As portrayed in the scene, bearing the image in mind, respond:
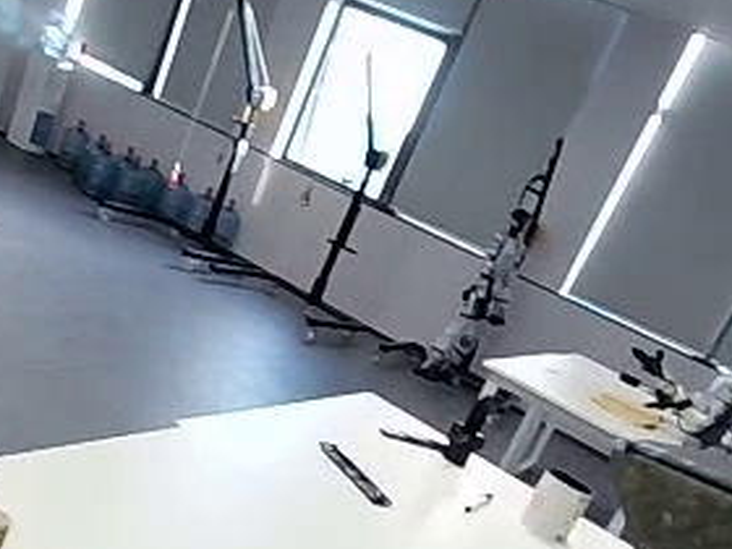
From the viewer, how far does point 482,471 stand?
4.595 ft

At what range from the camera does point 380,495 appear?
1.048 metres

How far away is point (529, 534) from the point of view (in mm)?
1188

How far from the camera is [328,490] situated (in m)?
0.995

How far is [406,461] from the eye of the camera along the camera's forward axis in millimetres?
1250

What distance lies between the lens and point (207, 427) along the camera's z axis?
999 millimetres
